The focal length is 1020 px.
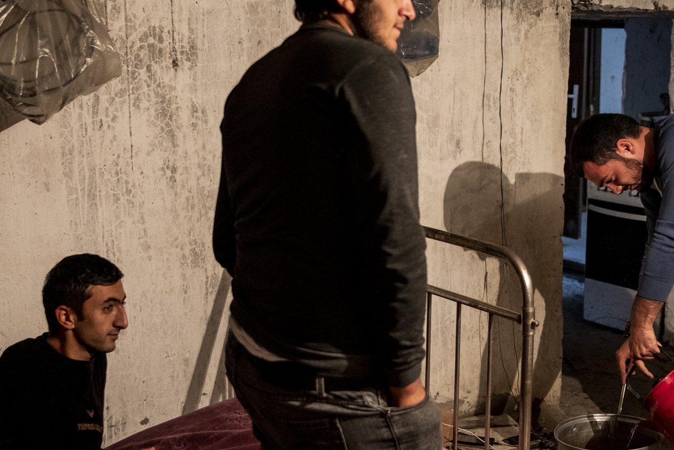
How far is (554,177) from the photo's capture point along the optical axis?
4927mm

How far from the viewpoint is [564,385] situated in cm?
553

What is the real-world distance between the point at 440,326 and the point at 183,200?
1.38 meters

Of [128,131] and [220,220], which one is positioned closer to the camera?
[220,220]

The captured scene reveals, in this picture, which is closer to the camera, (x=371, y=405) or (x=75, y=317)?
(x=371, y=405)

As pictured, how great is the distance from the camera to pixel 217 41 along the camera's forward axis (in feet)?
13.2

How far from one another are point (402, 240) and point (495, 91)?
298cm

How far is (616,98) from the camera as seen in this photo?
8755mm

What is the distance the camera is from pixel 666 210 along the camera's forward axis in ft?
10.8

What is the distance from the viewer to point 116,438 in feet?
13.4

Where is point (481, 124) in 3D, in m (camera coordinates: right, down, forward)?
(0.66, -0.46, 4.68)

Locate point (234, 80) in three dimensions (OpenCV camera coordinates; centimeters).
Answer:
(-40, -57, 409)

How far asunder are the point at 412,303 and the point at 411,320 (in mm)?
33

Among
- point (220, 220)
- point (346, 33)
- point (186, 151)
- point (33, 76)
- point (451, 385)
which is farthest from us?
point (451, 385)

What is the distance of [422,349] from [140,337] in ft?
7.44

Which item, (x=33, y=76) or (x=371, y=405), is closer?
(x=371, y=405)

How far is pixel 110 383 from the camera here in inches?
160

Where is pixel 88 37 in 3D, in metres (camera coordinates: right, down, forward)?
(-0.83, -0.63, 3.53)

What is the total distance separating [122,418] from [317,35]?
2.62m

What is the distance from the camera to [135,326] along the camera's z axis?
4078 millimetres

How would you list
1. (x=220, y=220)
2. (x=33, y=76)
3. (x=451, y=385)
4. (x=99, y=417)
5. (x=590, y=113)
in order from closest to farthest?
(x=220, y=220) < (x=99, y=417) < (x=33, y=76) < (x=451, y=385) < (x=590, y=113)

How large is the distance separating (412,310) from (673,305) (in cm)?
458

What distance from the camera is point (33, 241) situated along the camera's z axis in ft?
12.5
